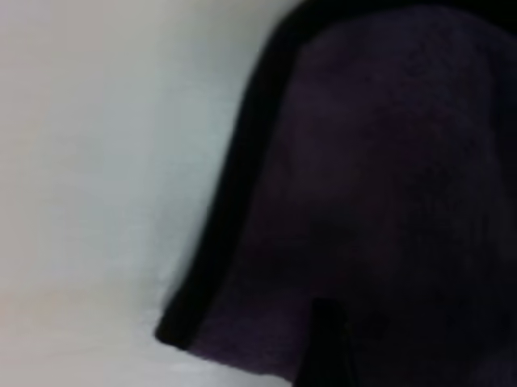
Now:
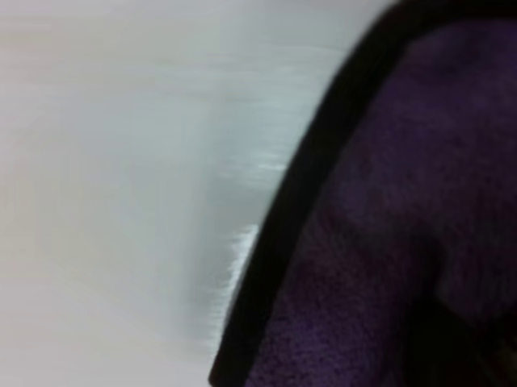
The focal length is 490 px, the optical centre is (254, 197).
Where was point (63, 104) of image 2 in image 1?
out of view
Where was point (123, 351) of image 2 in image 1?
out of view
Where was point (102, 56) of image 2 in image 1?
out of view
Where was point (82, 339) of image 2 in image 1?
out of view
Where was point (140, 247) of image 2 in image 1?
out of view
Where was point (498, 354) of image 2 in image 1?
on the gripper
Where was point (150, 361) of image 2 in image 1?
out of view
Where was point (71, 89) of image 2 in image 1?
out of view
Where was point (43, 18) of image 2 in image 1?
out of view
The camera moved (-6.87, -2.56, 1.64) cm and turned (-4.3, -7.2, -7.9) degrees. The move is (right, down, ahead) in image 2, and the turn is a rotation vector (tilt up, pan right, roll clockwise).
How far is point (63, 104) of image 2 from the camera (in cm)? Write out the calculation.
Match in image 1: out of view, so can't triangulate
Depth ≈ 11.8 cm
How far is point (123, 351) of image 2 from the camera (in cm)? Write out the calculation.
Match in image 1: out of view, so can't triangulate
Depth ≈ 14.2 cm
